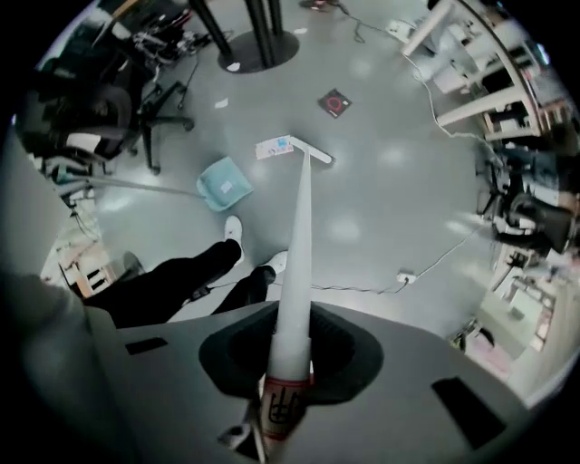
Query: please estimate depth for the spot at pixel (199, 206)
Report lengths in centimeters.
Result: 76.5cm
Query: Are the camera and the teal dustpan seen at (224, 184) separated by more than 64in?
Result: no
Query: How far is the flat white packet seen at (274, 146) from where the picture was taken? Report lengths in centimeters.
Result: 67.8cm
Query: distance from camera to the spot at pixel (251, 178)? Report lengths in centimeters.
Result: 72.5cm
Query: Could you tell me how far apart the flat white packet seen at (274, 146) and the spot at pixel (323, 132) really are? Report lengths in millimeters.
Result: 283mm
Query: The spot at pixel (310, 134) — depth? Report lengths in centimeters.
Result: 65.9cm
